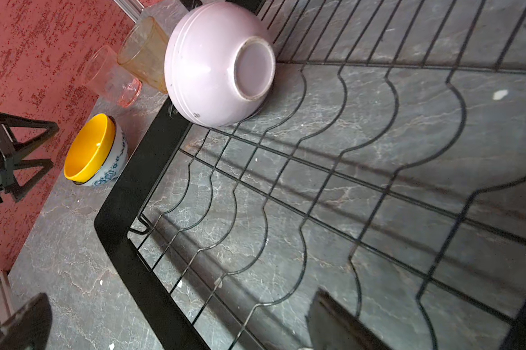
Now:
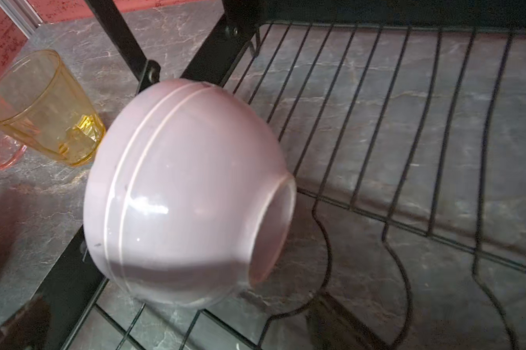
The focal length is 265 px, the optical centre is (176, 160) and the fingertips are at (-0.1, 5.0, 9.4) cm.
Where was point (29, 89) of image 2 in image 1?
[139, 44]
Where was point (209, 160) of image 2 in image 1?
[212, 34]
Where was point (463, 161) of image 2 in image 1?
[429, 16]
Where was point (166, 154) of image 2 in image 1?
[191, 39]
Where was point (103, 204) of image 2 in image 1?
[170, 72]
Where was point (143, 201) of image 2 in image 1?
[184, 64]
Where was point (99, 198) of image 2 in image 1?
[168, 70]
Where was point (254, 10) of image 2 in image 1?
out of view
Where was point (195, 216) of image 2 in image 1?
[204, 60]
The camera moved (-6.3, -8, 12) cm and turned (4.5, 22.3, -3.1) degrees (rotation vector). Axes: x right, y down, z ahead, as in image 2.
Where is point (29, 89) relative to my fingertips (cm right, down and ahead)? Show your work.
Same point in image 1: (139, 44)
Lens distortion: small, but non-square pixels can throw off triangulation
Estimated depth: about 26.8 cm
Right of the camera: about -14.9 cm
Down from the camera: about -6.7 cm
Offset = (right, down, depth) - fingertips = (-14.9, -6.7, 26.8) - (-0.1, 5.0, 9.4) = (-14.8, -11.7, 17.4) cm
Is that point where the fingertips would close? no
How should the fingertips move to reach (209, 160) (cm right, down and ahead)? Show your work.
Same point in image 1: (212, 34)
Lens distortion: small, but non-square pixels can throw off triangulation
Estimated depth: about 9.8 cm
Right of the camera = (x - centre x) * depth / focal length = (209 - 176) * 9.8 / 265 = 1.2 cm
Down from the camera = (y - centre y) * depth / focal length = (160 - 160) * 9.8 / 265 = 0.0 cm
Offset = (right, down, depth) - fingertips = (1.2, 0.0, 9.8) - (-0.1, 5.0, 9.4) = (1.3, -5.0, 0.4) cm
Is that point where the fingertips would close? no
